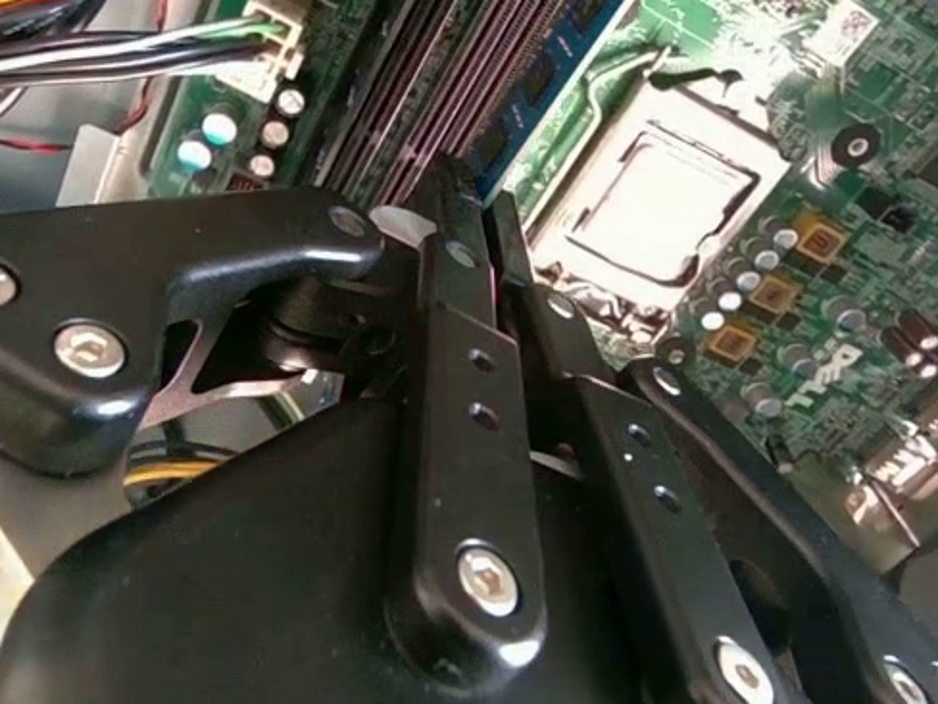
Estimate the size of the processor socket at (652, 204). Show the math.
True span: about 5.5 cm
Opposite edges: (591, 283), (726, 112)
Span in pixels = sqrt((726 - 591)^2 + (283 - 112)^2) = 218 px
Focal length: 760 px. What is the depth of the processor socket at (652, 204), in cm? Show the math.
Depth = focal length * true span / span in pixels = 760 * 5.5 / 218 = 19.2 cm
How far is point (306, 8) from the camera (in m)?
0.159
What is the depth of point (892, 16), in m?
0.175
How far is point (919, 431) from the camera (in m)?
0.237
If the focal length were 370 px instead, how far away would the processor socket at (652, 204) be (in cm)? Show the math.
Depth = focal length * true span / span in pixels = 370 * 5.5 / 218 = 9.3 cm
